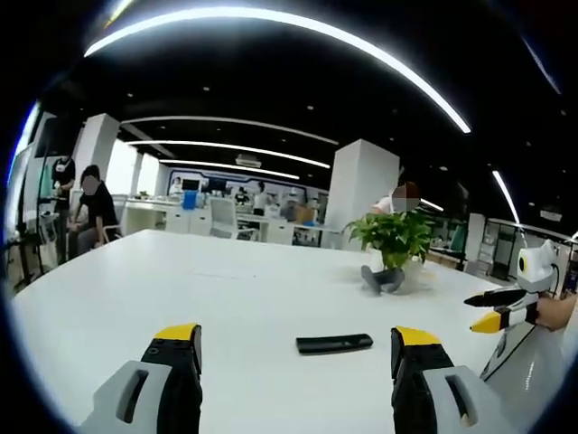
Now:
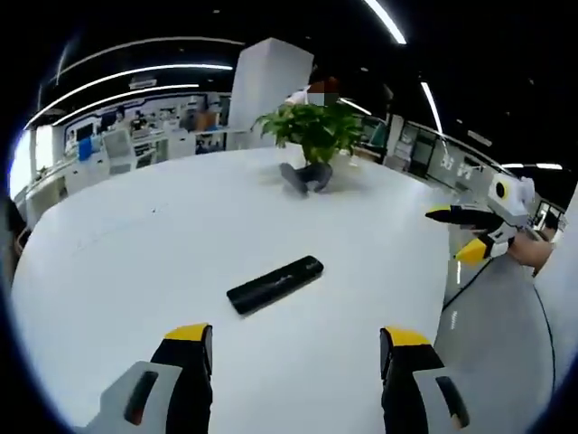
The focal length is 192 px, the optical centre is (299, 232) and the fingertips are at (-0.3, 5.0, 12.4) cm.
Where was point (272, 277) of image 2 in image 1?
[334, 339]
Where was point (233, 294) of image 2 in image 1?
[301, 340]
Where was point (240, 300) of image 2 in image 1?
[305, 347]
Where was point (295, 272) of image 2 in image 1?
[351, 341]
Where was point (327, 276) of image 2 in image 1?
[375, 349]
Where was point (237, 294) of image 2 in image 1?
[303, 341]
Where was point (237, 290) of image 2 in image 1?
[304, 339]
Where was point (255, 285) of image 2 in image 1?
[319, 340]
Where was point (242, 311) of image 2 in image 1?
[303, 352]
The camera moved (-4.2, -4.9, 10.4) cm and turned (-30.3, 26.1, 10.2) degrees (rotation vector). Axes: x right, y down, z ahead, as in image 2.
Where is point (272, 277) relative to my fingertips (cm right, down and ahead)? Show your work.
Same point in image 1: (334, 339)
Lens distortion: too large to triangulate
Estimated depth ≈ 25.8 cm
Right of the camera ≈ -3.7 cm
Down from the camera ≈ 6.2 cm
Offset = (right, down, depth) - fingertips = (-3.7, 6.2, 25.8) - (-0.3, 5.0, 12.4) = (-3.4, 1.2, 13.4) cm
Between the fingers? no
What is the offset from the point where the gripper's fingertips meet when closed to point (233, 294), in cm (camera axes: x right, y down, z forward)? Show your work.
Same point in image 1: (301, 340)
Lens distortion: too large to triangulate
Estimated depth ≈ 22.3 cm
Right of the camera ≈ -8.3 cm
Down from the camera ≈ 7.8 cm
Offset = (right, down, depth) - fingertips = (-8.3, 7.8, 22.3) - (-0.3, 5.0, 12.4) = (-8.0, 2.8, 9.9) cm
Between the fingers? no
